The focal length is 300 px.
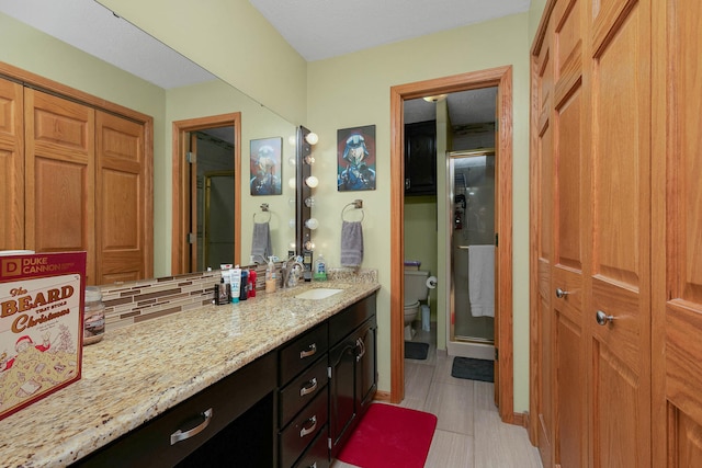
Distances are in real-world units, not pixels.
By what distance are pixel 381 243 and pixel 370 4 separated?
1.48m

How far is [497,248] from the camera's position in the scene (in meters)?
1.98

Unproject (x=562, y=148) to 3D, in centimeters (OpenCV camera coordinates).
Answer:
(83, -34, 119)

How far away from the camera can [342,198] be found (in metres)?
2.27

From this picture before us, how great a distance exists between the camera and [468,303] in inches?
120

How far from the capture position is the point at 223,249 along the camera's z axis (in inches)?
65.1

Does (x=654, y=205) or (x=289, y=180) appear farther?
(x=289, y=180)

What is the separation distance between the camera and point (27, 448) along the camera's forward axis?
47 cm

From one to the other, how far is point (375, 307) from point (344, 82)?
5.49 feet

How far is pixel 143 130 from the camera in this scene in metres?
1.22

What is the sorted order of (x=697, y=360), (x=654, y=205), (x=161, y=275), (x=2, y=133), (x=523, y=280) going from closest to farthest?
(x=697, y=360)
(x=654, y=205)
(x=2, y=133)
(x=161, y=275)
(x=523, y=280)

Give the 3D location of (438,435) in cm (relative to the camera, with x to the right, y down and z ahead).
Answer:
(50, 117, 176)

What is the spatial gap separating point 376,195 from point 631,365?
165 cm

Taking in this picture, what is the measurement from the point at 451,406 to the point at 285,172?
1.97m

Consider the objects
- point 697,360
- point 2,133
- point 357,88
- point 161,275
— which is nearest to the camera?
point 697,360

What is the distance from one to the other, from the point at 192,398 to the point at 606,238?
114 cm

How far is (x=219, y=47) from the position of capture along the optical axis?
1.61 m

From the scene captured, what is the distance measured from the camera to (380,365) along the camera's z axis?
2.17 metres

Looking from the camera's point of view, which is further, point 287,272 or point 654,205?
point 287,272

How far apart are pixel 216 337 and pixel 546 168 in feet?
5.18

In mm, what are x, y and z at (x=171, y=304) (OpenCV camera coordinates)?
(-774, 303, 1311)

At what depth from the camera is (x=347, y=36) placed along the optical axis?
6.83 feet

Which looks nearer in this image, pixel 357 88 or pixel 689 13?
pixel 689 13
